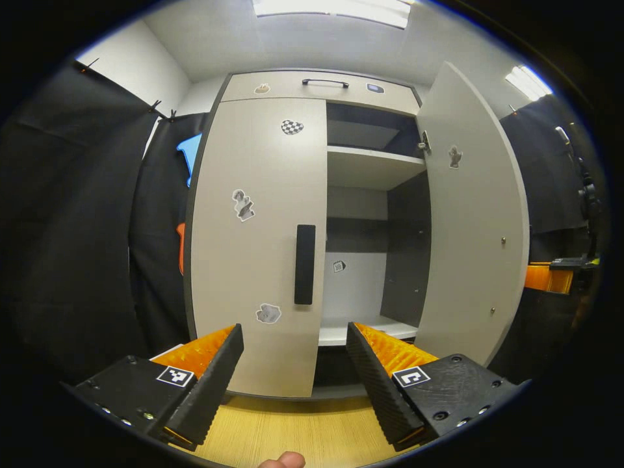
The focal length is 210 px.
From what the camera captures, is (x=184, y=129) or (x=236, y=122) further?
(x=184, y=129)

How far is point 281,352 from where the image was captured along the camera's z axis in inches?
12.86

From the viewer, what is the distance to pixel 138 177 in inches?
25.28

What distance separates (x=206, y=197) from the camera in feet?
1.08

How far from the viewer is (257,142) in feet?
1.13

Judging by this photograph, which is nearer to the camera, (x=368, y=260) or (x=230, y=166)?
(x=230, y=166)

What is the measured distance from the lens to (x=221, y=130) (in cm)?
33.9

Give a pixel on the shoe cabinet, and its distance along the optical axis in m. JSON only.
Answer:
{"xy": [303, 88], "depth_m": 0.361}

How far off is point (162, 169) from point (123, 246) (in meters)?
0.42

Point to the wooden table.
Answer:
(290,432)

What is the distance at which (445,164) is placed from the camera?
0.31m

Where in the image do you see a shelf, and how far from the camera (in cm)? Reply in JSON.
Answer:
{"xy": [371, 166], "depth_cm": 44.0}

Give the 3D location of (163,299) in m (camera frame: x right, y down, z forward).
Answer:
(-0.586, 0.294, 0.633)

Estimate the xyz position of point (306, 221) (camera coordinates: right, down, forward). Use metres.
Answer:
(-0.009, -0.023, 0.344)

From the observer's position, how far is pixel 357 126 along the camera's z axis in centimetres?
48.1

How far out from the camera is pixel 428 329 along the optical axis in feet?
1.12

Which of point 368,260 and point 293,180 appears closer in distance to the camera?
point 293,180

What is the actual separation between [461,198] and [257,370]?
1.717ft

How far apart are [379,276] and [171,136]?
1166 mm

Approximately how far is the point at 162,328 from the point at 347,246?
2.744 feet
